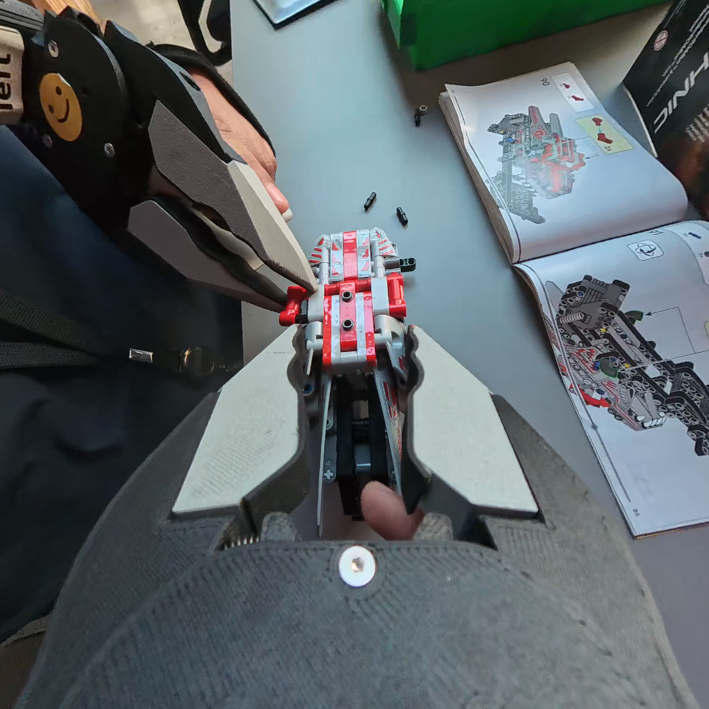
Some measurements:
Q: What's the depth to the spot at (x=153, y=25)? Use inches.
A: ~71.0 inches.
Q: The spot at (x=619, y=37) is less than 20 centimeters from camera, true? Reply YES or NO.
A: NO.
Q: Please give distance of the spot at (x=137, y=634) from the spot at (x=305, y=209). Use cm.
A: ~30.1 centimeters.
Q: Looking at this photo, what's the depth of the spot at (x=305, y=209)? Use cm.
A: ~28.7 centimeters.
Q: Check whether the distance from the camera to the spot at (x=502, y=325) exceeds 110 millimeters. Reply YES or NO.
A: YES.
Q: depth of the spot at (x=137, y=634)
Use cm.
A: ~4.2 centimeters.
